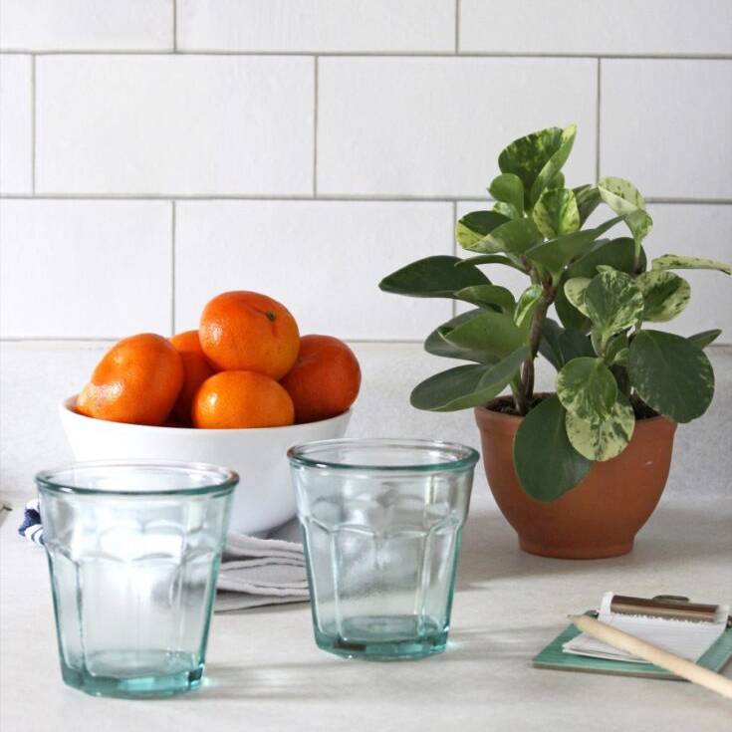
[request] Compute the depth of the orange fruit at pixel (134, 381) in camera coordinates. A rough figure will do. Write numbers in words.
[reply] One hundred seven centimetres
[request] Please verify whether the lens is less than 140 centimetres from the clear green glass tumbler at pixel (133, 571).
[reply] Yes
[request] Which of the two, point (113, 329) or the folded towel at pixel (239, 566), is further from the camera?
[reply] Point (113, 329)
